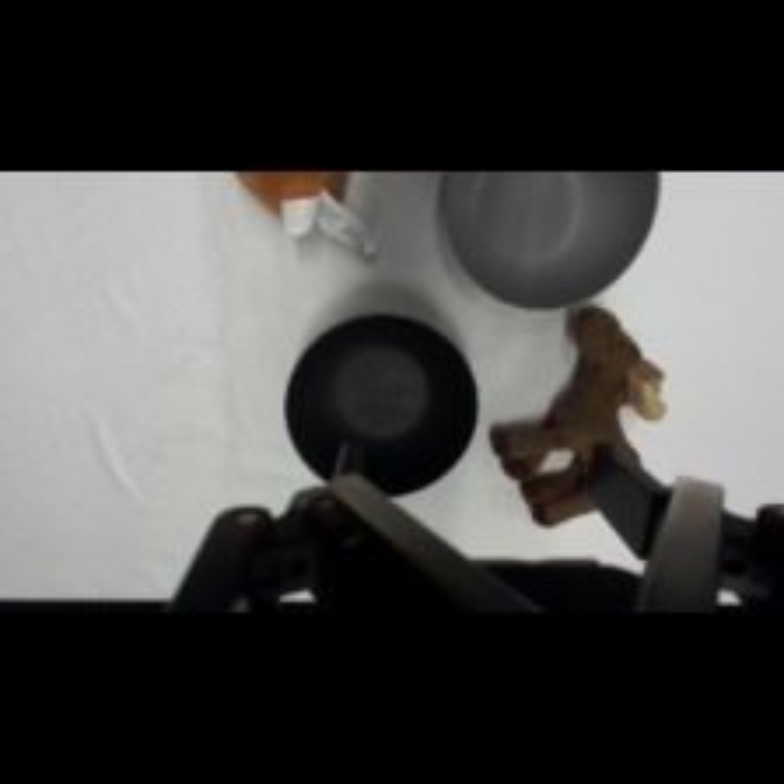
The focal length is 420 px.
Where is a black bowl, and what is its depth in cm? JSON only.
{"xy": [393, 386], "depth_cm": 43.9}
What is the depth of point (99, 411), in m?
0.44
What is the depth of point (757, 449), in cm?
48.6
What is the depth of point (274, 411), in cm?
44.6
